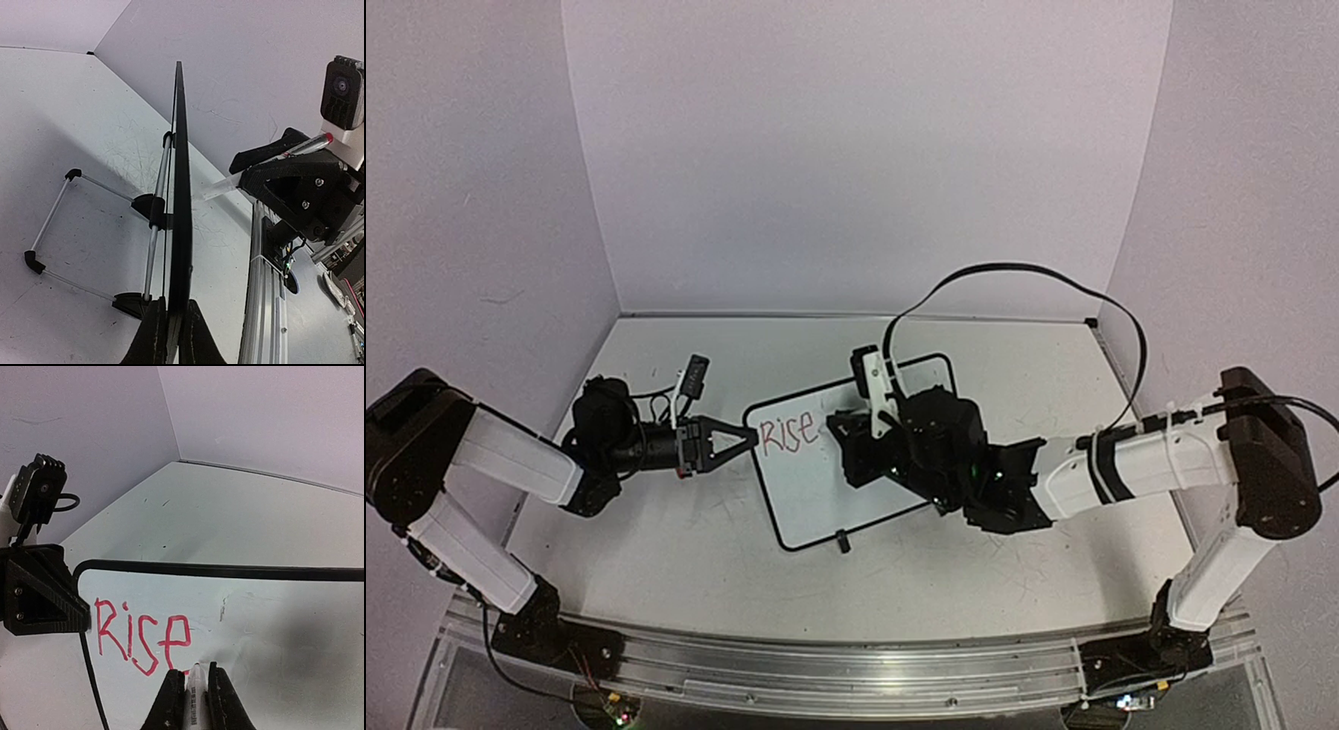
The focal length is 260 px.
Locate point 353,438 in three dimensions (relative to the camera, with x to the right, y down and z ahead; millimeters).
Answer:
(340, -220, 412)

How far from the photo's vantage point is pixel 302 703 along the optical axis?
12.3cm

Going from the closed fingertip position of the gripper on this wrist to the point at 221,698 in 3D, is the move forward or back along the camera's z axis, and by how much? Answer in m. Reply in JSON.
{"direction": "back", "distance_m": 0.024}

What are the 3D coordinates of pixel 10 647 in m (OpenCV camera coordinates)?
(-0.301, 0.171, 0.367)

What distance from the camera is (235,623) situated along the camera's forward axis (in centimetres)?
13.3

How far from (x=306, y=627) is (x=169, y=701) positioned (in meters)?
0.084

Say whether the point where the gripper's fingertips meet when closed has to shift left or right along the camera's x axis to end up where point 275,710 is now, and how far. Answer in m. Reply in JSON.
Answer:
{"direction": "right", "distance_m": 0.049}

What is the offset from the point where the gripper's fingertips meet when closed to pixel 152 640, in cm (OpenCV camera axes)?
(-2.5, 0.5, 6.0)

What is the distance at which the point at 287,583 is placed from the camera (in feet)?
0.399

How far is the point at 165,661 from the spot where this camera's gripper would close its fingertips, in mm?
64

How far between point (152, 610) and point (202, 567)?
0.041 meters

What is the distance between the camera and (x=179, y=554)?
1.452 feet

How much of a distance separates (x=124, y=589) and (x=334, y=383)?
0.514 metres

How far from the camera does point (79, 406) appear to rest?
20.03 inches

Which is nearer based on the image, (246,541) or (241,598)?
(241,598)

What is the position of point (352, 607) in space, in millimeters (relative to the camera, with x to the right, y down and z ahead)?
(84, 29, 107)

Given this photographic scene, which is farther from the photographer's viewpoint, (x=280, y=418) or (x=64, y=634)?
(x=280, y=418)

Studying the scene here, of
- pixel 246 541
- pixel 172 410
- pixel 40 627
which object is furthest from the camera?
pixel 172 410

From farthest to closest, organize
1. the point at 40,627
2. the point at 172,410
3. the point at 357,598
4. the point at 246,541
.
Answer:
1. the point at 172,410
2. the point at 246,541
3. the point at 40,627
4. the point at 357,598

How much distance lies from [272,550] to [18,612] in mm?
353

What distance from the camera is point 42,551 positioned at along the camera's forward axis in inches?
7.78

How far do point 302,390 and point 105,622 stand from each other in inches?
21.11

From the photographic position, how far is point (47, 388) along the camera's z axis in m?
0.440

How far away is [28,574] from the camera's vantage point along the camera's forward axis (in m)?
0.167

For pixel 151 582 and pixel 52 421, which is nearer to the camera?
pixel 151 582

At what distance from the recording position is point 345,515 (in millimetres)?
410

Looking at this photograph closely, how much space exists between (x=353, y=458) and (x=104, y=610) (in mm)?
538
